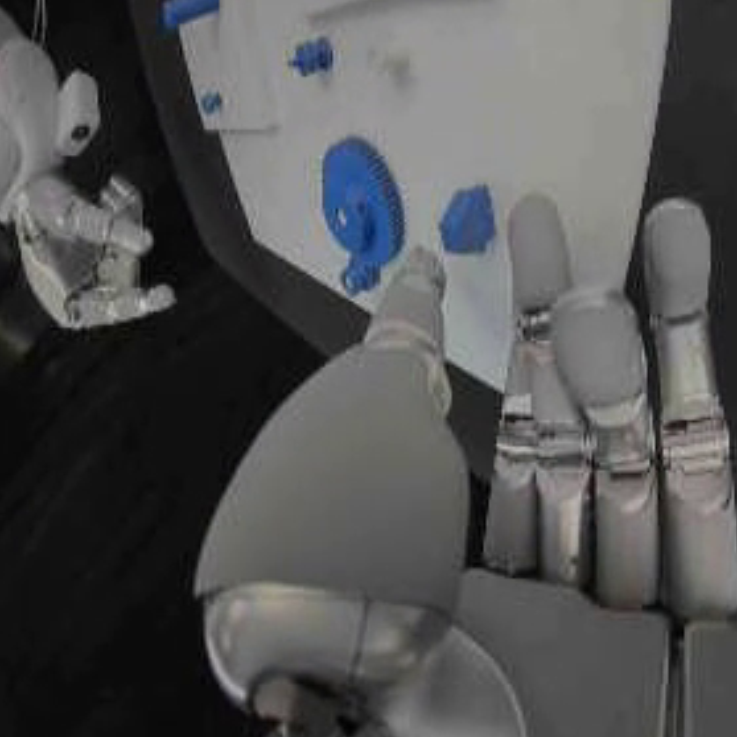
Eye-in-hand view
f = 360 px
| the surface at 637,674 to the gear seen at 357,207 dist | 0.192 m |
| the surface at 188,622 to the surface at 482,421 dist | 0.654 m |
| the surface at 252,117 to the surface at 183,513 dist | 0.706 m |
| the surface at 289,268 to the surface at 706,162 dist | 0.345 m |
